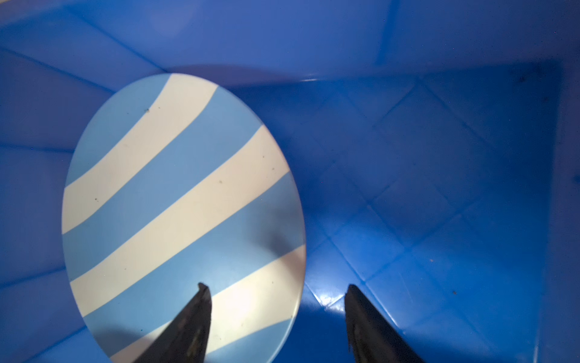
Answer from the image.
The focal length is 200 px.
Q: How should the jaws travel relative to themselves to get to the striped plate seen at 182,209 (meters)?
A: 0.064 to the left, then 0.009 up, then 0.054 forward
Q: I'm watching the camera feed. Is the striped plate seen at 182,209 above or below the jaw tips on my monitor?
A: above
